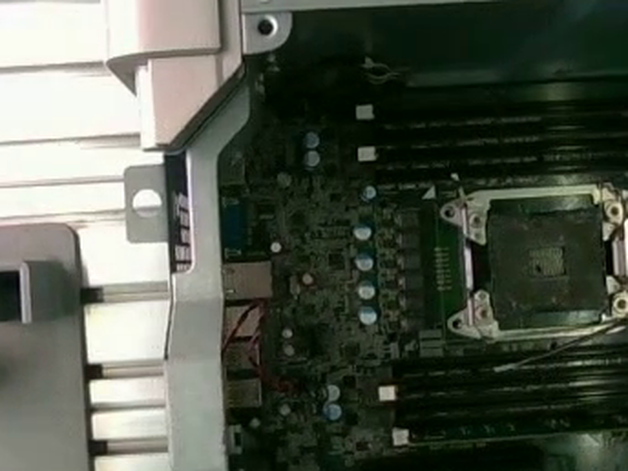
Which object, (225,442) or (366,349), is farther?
(366,349)

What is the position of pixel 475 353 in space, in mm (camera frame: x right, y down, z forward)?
(80, 59, 360)

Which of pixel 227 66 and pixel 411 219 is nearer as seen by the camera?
pixel 227 66

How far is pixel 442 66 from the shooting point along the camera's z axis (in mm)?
331

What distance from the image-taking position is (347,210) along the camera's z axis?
1.183ft

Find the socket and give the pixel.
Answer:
(533,261)

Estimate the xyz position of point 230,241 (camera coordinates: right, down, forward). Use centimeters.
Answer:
(-4.1, 0.3, 35.5)

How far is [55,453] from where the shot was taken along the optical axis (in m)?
0.369

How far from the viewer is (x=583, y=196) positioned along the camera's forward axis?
1.191 feet

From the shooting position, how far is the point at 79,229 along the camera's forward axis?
0.378 m

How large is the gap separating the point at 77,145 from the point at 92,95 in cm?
2.7

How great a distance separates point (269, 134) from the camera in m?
0.363

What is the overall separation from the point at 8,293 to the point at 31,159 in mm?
72

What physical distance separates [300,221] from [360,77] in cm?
7.6

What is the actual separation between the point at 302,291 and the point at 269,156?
0.069 meters

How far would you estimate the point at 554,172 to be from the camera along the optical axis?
364mm

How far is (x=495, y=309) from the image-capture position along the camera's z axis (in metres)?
0.358
